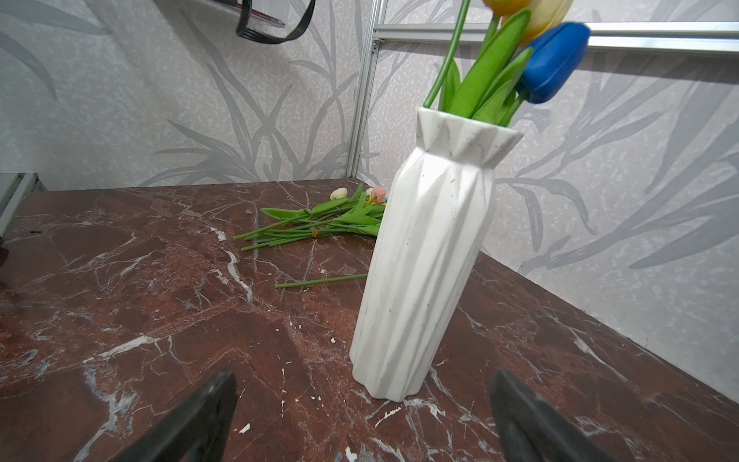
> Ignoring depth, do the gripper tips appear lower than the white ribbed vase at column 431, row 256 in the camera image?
Yes.
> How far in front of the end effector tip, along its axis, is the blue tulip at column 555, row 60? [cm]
About 11.7 cm.
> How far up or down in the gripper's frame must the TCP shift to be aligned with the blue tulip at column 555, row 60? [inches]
Up 4.1 in.
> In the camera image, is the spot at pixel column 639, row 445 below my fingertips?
Yes.
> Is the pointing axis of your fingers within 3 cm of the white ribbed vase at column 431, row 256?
No.
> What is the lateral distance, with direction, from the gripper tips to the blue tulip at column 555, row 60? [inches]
Right 4.6 in.
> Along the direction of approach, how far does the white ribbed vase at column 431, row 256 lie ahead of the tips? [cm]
About 9.4 cm.
